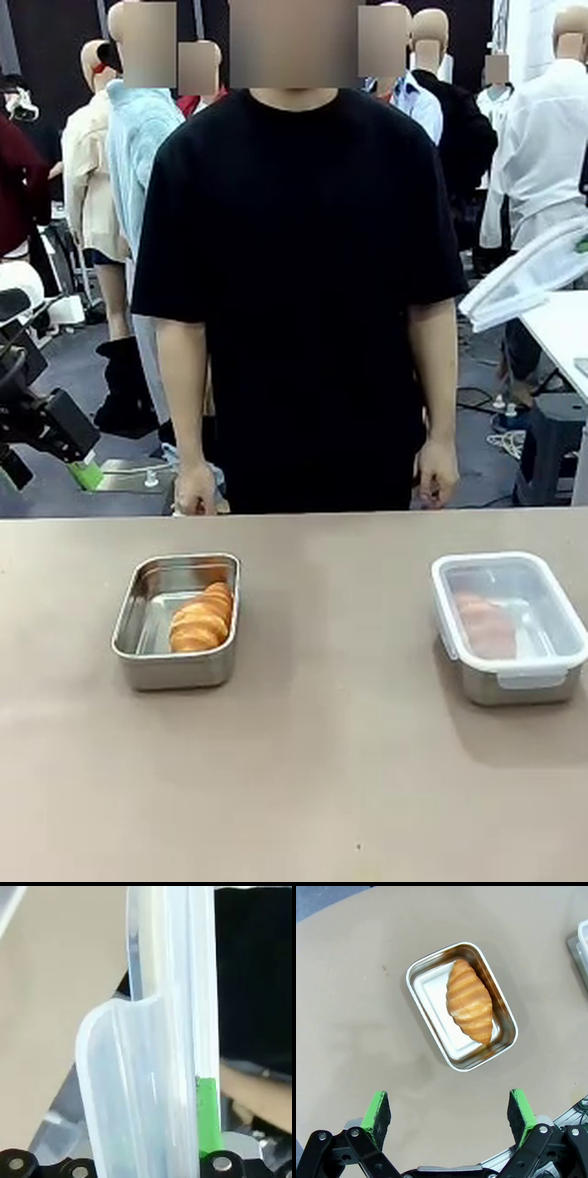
Prompt: I'd like the distance from the camera to point x=272, y=1095. Report lengths in m. Digits only.
Response: 0.706

Prompt: Next: point x=16, y=1010 or point x=263, y=960, which is closer to the camera?
Response: point x=16, y=1010

Prompt: Say how much deeper point x=263, y=1015 sits than point x=32, y=952. Report lengths in m. Digits only.
Response: 0.141

Prompt: Which is further into the scene, point x=285, y=933 or point x=50, y=947?
Response: point x=285, y=933

Prompt: Next, the distance between point x=272, y=1095 and point x=32, y=952. Report lengths in m. Digits only.
Response: 0.436

Prompt: Please estimate how far point x=263, y=960 lies from point x=285, y=933. Report lengths in m. Digits only.
Response: 0.056

